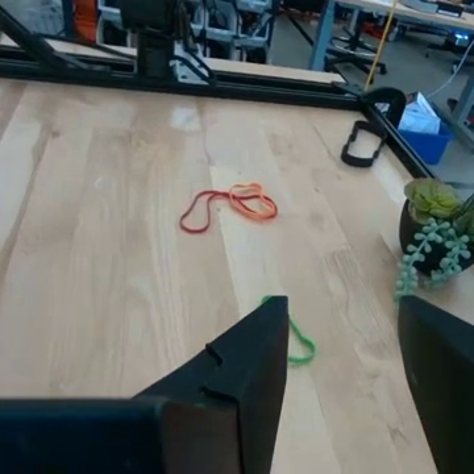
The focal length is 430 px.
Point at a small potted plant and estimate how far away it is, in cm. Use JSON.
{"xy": [452, 229], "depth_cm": 41.6}
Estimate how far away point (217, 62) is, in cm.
79.5
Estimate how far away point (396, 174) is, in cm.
61.9
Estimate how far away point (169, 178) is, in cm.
49.8
